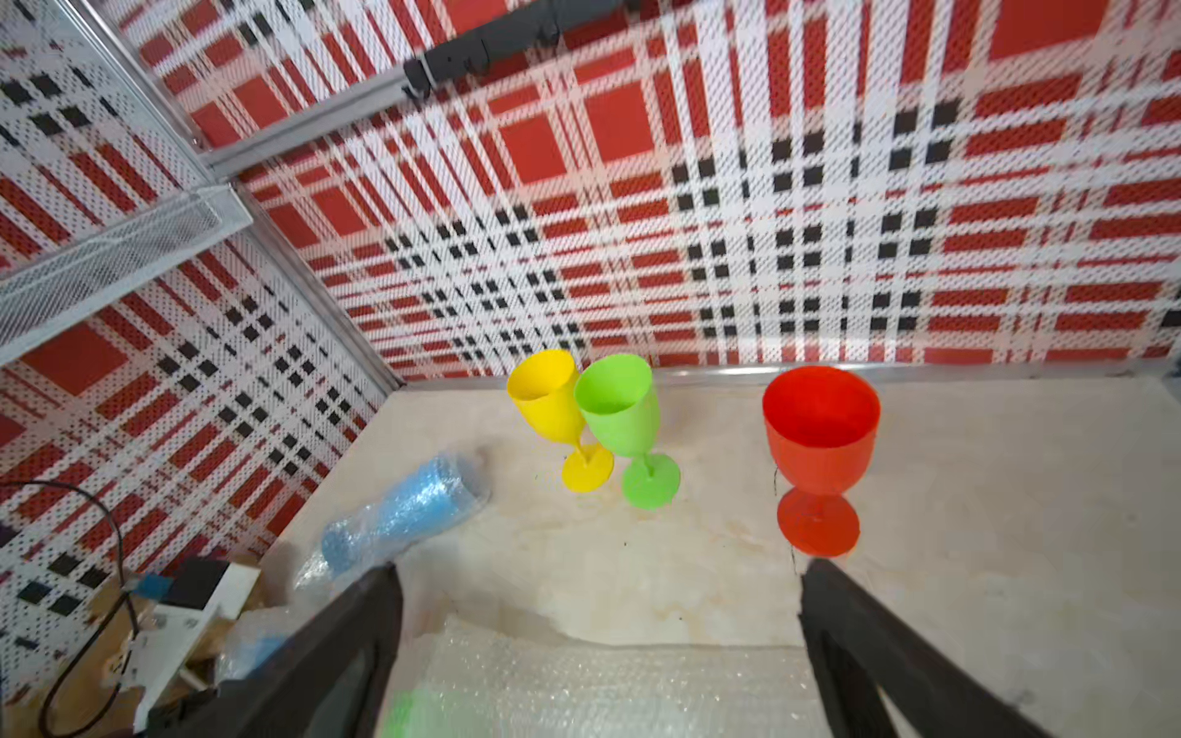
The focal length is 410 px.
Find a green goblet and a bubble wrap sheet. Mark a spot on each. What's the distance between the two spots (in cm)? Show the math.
Green goblet: pixel (612, 390), depth ≈ 46.1 cm
Bubble wrap sheet: pixel (498, 685), depth ≈ 41.0 cm
Gap across the image ≈ 29.4 cm
Depth gap = 46.1 - 41.0 = 5.1 cm
Straight-line distance = √(gap across the image² + depth gap²) = √(29.4² + 5.1²) = 29.8 cm
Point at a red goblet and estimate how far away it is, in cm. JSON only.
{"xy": [822, 408], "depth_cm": 35.3}
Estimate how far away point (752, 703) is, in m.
0.34
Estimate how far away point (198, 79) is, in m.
0.56
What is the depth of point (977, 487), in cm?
40.1
